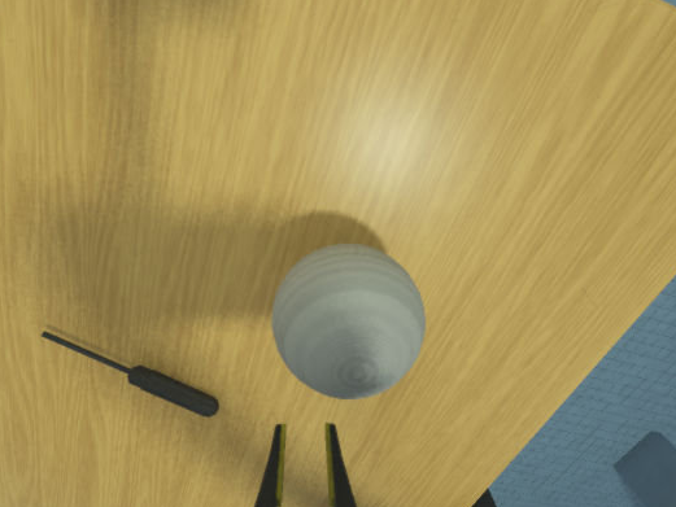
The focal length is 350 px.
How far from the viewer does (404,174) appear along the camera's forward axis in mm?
160

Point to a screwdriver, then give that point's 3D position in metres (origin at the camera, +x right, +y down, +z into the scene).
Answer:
(153, 381), at (-0.105, 0.072, 0.188)

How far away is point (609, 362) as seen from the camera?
1.473m

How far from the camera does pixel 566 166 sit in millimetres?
166

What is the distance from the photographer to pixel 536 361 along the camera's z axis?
221 millimetres

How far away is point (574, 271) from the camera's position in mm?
193

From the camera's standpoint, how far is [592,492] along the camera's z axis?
1.905 m

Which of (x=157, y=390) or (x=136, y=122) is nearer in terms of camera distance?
(x=136, y=122)

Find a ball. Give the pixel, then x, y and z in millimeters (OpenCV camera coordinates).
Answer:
(348, 320), at (3, 23, 120)

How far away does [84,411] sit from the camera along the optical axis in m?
0.206

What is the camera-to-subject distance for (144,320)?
0.592ft

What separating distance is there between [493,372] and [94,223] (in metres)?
0.238

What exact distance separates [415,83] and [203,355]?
0.579ft

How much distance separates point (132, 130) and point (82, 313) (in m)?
0.103

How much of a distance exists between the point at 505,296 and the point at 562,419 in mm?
1826

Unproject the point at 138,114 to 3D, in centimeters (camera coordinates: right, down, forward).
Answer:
(-8.2, -5.7, 13.7)

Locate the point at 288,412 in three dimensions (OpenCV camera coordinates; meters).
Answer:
(-0.033, 0.103, 0.222)
